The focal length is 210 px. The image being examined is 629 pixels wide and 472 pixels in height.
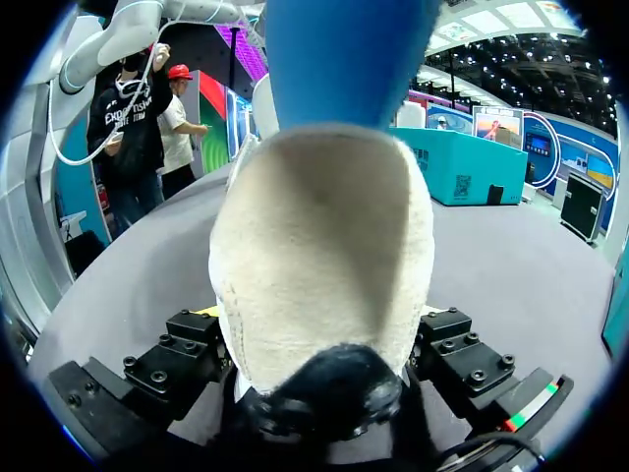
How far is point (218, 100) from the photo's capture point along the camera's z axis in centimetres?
441.0

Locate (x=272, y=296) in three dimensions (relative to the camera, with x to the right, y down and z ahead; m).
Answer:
(-0.012, 0.019, 0.054)

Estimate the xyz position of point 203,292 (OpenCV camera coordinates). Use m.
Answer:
(-0.101, 0.059, 0.158)

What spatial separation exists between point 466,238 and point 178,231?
0.414 m

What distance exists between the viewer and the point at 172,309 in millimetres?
135

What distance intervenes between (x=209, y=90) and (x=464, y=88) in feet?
28.154

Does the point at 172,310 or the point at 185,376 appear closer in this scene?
the point at 185,376

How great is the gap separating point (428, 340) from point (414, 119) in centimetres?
825.6

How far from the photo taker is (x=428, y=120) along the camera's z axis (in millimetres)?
6161

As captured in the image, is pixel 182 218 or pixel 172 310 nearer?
pixel 172 310

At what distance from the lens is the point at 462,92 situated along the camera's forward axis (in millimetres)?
5279

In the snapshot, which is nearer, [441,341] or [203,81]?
[441,341]

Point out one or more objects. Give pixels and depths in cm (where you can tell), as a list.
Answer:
- shoe (324, 226): 5.4 cm
- insole (344, 59)

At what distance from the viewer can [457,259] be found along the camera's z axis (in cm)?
19.2

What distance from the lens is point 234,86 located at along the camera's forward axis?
5355mm

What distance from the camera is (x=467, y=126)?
18.035 ft

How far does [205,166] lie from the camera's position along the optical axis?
4.008 metres

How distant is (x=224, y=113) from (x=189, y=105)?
4.558 feet
